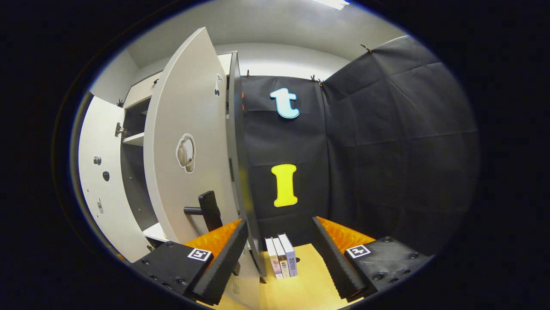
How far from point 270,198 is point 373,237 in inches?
27.79

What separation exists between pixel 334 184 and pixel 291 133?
1.621ft

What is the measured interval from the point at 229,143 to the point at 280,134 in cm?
56.5

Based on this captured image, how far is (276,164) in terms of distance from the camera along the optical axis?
2.754 feet

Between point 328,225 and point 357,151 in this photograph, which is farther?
point 357,151

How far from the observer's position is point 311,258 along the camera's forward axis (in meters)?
0.539

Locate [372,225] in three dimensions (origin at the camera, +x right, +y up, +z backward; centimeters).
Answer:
(54.8, -43.0, -53.2)

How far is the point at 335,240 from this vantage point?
0.084 metres

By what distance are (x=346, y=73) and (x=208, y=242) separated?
3.518ft

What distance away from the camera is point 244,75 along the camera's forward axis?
2.908 ft

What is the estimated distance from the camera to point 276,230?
2.576 feet

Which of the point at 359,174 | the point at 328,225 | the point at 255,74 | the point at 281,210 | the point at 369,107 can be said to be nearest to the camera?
the point at 328,225

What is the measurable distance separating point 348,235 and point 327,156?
0.914 meters

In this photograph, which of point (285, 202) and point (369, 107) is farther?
point (285, 202)

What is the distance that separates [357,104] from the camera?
0.649 metres

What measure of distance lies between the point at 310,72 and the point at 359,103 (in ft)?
2.261

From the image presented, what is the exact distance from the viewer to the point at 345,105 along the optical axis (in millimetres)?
748

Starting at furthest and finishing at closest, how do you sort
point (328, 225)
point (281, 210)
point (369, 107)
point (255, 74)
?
point (255, 74) → point (281, 210) → point (369, 107) → point (328, 225)

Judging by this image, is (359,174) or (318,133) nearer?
(359,174)

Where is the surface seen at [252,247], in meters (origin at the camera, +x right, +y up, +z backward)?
(-0.068, -0.308, -0.332)

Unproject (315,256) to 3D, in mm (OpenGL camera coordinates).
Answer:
(224, -625, -553)

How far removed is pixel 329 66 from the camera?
1.067 metres

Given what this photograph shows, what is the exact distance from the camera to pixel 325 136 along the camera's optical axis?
3.129ft
